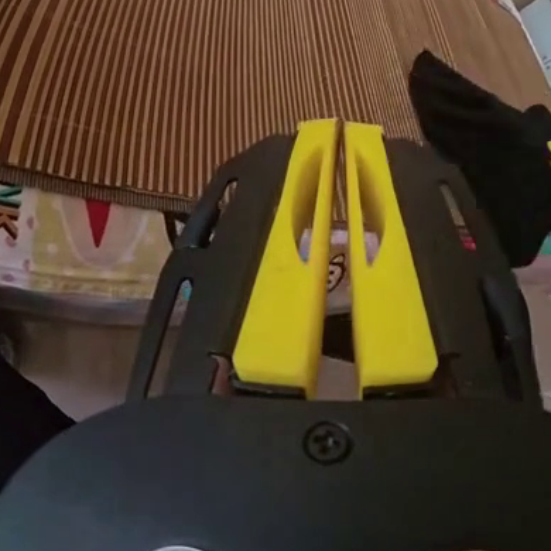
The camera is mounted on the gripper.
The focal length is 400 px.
What distance separates the point at (505, 58) from the camera? Use a full sentence.
The point at (505, 58) appears at a camera distance of 45.8 in.
What's the depth to the point at (48, 156)? Tell me briefly.
The camera depth at the point at (48, 156) is 15.2 in.
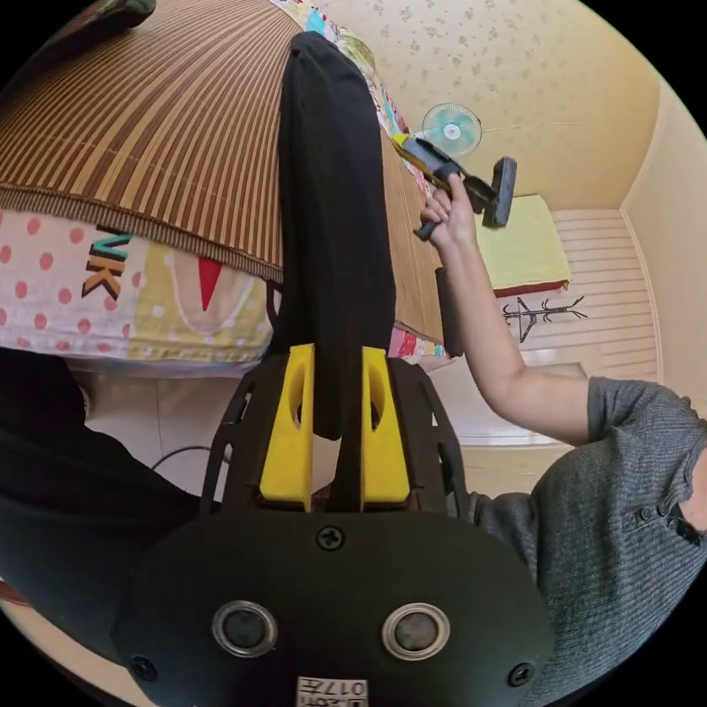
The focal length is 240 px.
What distance separates the point at (547, 331) from the camera? Use a full sentence.
The point at (547, 331) appears at a camera distance of 107.4 in.
What's the depth to the point at (426, 263)? Tell me briefly.
The camera depth at the point at (426, 263) is 45.1 in.
